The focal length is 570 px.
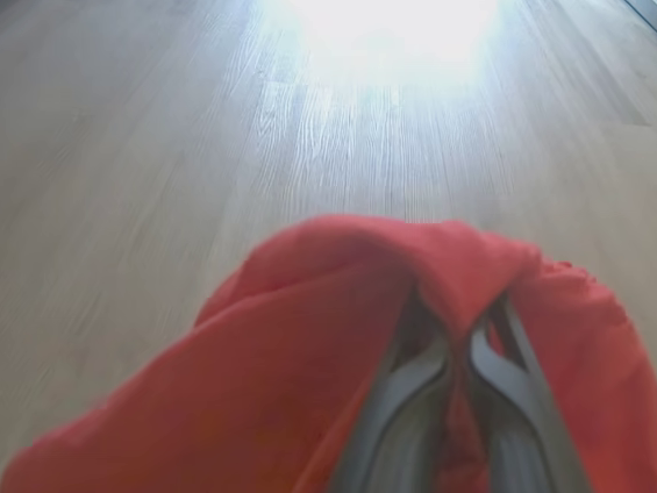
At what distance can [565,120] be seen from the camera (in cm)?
120.7

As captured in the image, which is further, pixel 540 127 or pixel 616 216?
pixel 540 127

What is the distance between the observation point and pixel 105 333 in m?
0.773

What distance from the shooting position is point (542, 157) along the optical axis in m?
1.091

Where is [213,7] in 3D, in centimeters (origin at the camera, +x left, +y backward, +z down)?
(28.8, -152.7, -61.2)

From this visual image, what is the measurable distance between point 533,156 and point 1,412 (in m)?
0.912

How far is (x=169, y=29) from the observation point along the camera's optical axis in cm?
141.1

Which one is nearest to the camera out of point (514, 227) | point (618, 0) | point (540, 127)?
point (514, 227)

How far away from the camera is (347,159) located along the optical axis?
3.473 feet

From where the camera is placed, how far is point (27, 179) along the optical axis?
0.991m

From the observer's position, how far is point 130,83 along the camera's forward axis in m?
1.222

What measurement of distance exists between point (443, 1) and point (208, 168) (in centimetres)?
108.2

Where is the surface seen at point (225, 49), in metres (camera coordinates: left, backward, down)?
(0.229, -1.360, -0.450)

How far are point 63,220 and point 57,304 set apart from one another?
0.545 ft

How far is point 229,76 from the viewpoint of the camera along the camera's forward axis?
126.9 cm

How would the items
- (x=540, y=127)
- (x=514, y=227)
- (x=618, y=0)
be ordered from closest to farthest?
(x=514, y=227), (x=540, y=127), (x=618, y=0)

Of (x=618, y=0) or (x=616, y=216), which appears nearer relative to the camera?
(x=616, y=216)

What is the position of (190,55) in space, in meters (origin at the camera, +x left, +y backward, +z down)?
(0.294, -1.321, -0.419)

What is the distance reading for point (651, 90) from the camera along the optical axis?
1.359 m

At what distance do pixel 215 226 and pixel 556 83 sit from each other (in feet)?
3.075

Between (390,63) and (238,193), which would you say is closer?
(238,193)

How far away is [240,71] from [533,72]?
0.717m

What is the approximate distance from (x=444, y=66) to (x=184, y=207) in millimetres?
754
